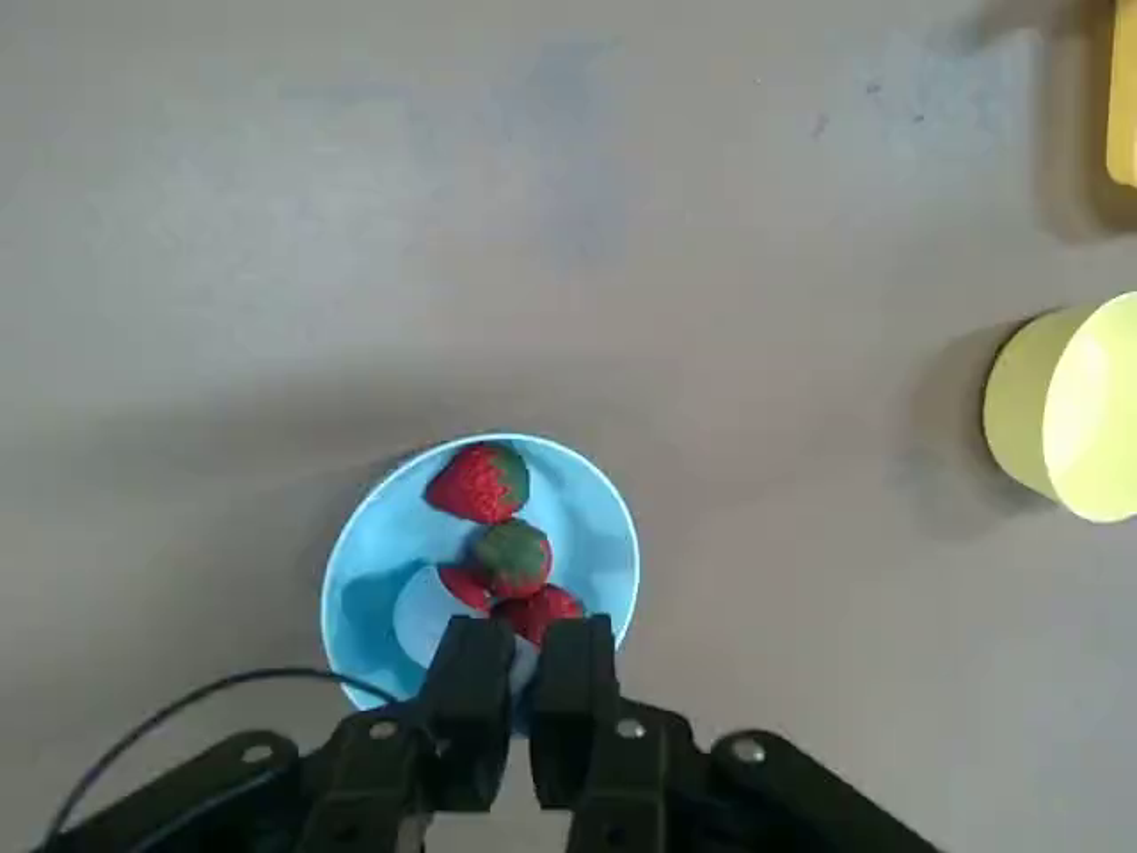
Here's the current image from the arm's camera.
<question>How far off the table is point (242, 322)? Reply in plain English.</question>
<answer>Relative to the table, the height of point (242, 322) is 0.0 cm.</answer>
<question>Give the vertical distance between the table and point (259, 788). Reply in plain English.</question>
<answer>Measured up from the table, point (259, 788) is at 19.1 cm.</answer>
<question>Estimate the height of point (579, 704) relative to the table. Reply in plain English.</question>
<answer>Measured up from the table, point (579, 704) is at 18.3 cm.</answer>
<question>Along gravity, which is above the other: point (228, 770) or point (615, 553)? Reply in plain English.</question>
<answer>Of point (228, 770) and point (615, 553), point (228, 770) is higher.</answer>
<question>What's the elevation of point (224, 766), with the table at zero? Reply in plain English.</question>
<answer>Relative to the table, the height of point (224, 766) is 18.7 cm.</answer>
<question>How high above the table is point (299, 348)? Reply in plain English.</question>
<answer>Relative to the table, the height of point (299, 348) is 0.0 cm.</answer>
